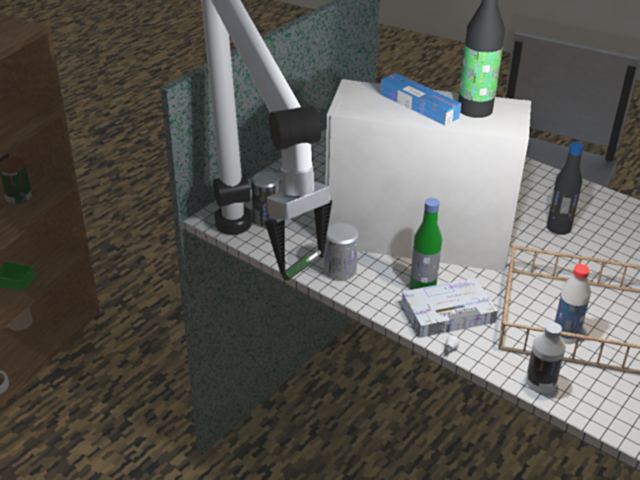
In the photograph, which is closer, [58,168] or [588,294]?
[588,294]

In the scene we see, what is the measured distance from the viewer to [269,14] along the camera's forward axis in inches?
206.17

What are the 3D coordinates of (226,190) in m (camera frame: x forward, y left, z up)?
(2.094, 0.214, 0.113)

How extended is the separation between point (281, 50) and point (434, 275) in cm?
70.2

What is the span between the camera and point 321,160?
7.959 feet

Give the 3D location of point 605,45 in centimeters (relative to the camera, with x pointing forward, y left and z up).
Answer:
(463.8, -144.7, 98.6)

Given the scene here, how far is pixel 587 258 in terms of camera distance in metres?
1.993

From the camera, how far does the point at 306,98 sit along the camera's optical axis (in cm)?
242.5

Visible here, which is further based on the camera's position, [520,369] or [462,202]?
[462,202]

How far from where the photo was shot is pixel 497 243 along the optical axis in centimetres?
202.5

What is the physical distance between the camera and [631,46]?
458.1cm

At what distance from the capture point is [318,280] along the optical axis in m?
2.034

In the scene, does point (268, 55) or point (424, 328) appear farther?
point (424, 328)

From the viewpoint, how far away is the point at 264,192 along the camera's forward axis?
212.1cm

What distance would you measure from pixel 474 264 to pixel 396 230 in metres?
0.194

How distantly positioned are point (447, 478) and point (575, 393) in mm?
983

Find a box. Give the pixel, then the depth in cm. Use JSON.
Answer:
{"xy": [420, 99], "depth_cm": 191.4}

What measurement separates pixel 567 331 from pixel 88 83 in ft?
10.816
